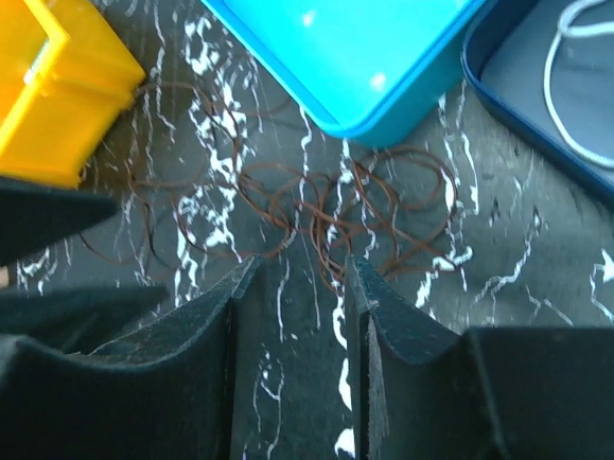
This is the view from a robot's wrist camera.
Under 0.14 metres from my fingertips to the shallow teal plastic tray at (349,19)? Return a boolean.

false

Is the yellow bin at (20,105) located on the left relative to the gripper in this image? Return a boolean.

true

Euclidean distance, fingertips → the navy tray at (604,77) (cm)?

18.1 centimetres

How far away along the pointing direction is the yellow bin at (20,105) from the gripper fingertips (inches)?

6.7 inches

